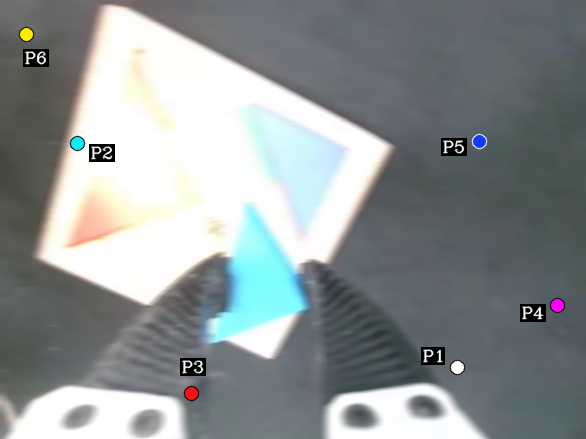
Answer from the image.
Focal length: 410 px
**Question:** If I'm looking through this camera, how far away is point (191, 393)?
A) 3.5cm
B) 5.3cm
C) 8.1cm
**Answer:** C

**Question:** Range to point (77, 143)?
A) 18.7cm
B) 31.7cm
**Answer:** A

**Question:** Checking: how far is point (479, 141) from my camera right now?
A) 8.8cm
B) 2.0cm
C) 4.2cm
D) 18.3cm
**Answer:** D

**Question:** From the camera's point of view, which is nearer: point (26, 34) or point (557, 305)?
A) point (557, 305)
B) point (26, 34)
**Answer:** B

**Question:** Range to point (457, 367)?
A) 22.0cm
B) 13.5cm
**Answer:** A

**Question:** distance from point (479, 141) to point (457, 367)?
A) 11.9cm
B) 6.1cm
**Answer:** A

